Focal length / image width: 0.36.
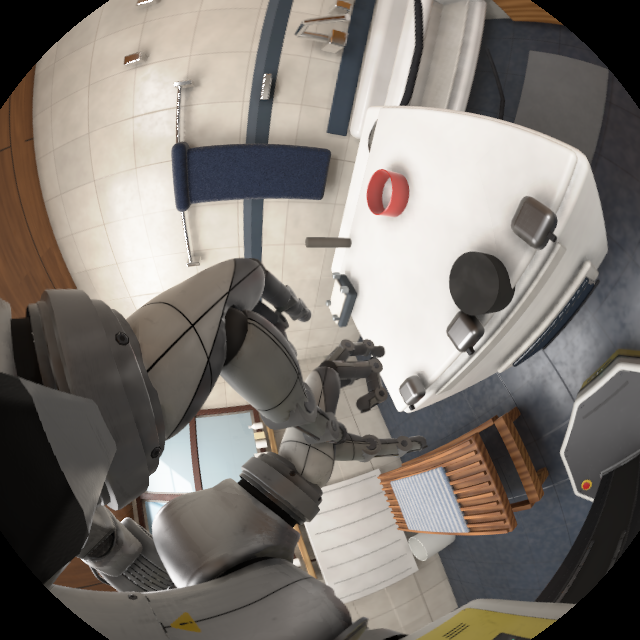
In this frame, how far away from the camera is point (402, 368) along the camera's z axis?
18.62 inches

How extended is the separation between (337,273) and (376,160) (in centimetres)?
33.7

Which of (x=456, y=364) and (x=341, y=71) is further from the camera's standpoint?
(x=341, y=71)

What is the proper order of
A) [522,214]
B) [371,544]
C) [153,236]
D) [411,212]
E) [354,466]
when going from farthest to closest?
[354,466] > [371,544] > [153,236] > [411,212] > [522,214]

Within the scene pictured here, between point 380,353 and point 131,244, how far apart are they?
5.181 feet

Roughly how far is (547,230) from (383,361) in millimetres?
455

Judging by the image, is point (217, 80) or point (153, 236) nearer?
point (217, 80)

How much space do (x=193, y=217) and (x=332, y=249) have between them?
963 mm

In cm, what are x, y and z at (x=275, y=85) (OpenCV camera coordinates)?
(-22.1, -116.6, 70.6)

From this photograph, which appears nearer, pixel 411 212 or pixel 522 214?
pixel 522 214

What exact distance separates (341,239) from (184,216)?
3.197ft

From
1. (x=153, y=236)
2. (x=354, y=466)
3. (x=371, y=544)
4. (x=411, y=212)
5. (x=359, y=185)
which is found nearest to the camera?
(x=411, y=212)

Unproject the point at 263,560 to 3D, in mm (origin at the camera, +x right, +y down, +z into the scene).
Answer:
(-29, 125, 70)

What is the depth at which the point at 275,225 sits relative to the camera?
1.340 meters

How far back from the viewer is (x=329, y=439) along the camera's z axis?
127 millimetres

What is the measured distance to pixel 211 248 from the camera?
1.310 metres

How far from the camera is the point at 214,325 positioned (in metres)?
0.071

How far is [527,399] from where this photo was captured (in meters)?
0.770

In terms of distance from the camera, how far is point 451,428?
1287 millimetres

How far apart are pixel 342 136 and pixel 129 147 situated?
3.893ft

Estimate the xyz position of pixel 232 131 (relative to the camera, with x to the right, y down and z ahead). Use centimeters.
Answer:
(-44.7, -96.3, 84.2)

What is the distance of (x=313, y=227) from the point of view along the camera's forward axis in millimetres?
1427

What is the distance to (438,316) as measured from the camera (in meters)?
0.361
